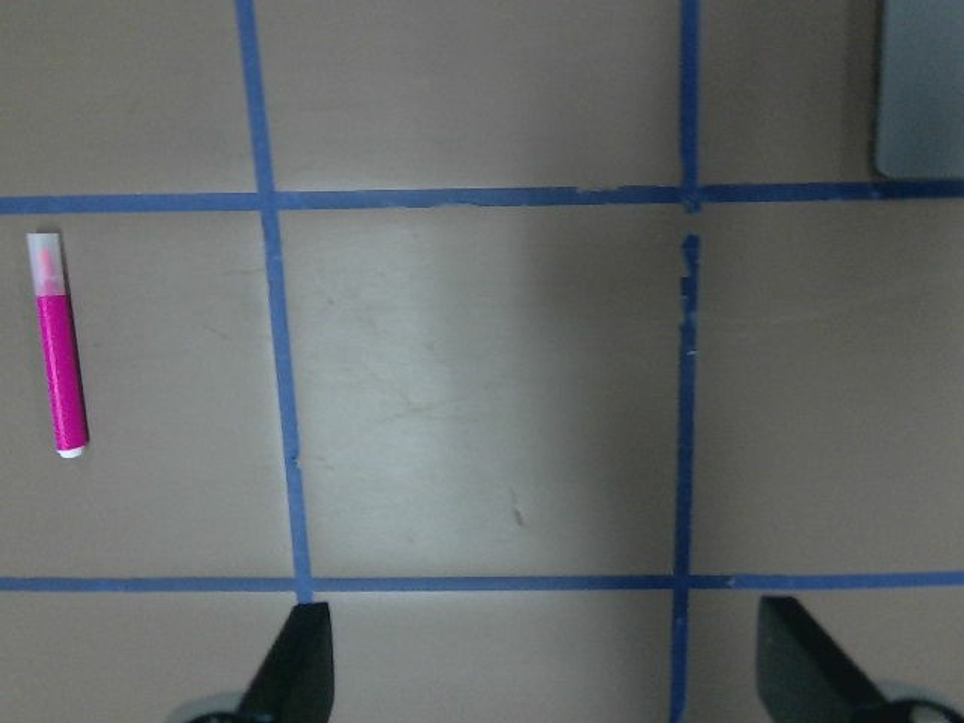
| the pink pen at (x=54, y=317) left or right of hand | left |
| gripper advance to level with the pink pen at (x=54, y=317) | 25.4 centimeters |
| vertical end effector jog to the pink pen at (x=54, y=317) in wrist frame | up: 5.7 centimeters |
